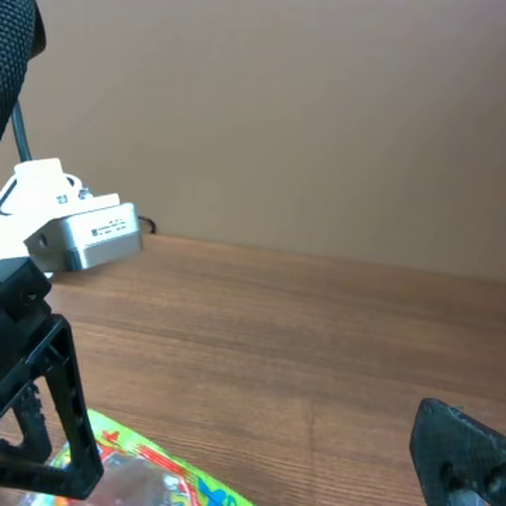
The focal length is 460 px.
Which way should you move, and how far in each direction, so you point directly at the colourful candy bag at [151, 478]? Translate 25 mm to the left and 161 mm down.
how far do the fingers have to go forward to get to the colourful candy bag at [151, 478] Approximately 115 mm.
